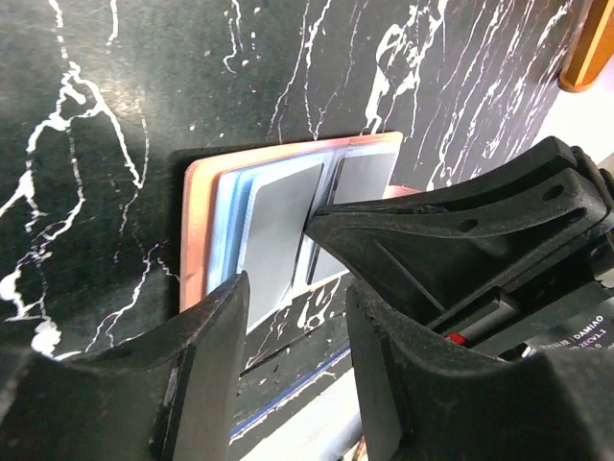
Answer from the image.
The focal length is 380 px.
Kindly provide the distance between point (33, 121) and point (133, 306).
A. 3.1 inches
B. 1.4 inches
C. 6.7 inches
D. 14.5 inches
A. 3.1 inches
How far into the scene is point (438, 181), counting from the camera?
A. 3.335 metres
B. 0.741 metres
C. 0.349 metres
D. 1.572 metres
C. 0.349 metres
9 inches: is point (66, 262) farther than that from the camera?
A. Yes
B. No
B. No
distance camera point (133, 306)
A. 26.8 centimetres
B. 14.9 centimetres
B. 14.9 centimetres
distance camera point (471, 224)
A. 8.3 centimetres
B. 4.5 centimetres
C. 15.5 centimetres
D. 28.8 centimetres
C. 15.5 centimetres
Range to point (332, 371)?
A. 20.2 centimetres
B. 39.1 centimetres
B. 39.1 centimetres
